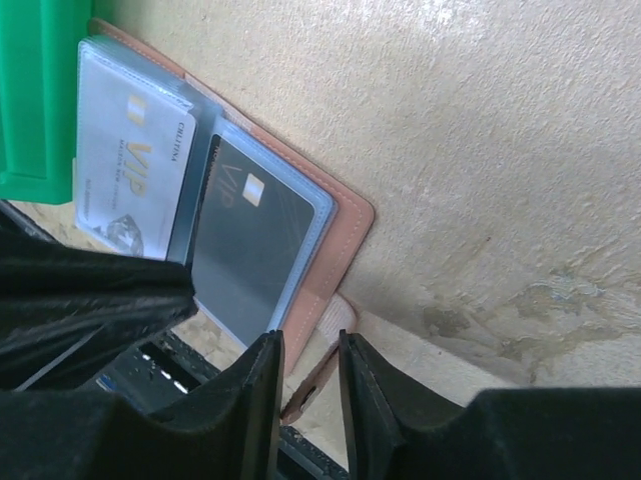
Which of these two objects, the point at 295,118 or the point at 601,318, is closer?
the point at 601,318

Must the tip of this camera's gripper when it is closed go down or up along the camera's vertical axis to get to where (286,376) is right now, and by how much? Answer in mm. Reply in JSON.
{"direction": "down", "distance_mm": 38}

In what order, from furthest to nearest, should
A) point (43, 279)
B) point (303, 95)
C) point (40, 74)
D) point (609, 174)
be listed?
point (40, 74), point (303, 95), point (43, 279), point (609, 174)

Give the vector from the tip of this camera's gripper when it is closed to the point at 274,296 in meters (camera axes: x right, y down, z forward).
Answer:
(-0.016, -0.005, 0.033)

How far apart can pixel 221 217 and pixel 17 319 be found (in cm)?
8.1

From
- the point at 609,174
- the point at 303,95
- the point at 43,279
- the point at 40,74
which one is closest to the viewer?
the point at 609,174

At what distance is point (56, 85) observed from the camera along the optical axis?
0.183m

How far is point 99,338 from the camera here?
0.150 m

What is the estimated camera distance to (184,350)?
259 millimetres

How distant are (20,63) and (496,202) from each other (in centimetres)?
19.1

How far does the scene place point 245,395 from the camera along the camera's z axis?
0.085 m

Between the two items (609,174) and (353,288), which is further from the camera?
(353,288)

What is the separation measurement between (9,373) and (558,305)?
170 mm

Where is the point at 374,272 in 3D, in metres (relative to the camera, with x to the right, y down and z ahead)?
(0.019, 0.012, 0.159)

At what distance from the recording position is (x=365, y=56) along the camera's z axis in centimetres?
13.5

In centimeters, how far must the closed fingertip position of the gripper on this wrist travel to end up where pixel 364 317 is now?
2.9

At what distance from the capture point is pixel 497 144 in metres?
0.121

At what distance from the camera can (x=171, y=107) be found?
0.166 metres

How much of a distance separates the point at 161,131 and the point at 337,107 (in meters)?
0.074

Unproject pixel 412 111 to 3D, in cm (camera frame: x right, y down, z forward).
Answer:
(2.8, -3.9, 13.3)

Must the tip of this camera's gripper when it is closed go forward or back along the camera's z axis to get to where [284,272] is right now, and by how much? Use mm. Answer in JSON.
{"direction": "forward", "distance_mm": 24}

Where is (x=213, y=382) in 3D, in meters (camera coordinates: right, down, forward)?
(-0.023, 0.031, 0.093)

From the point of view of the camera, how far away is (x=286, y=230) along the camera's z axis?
0.164m

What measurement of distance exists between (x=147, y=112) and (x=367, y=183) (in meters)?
0.094

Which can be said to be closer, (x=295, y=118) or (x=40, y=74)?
(x=295, y=118)

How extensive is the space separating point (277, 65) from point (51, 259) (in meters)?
0.099

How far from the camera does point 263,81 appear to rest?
0.161 m
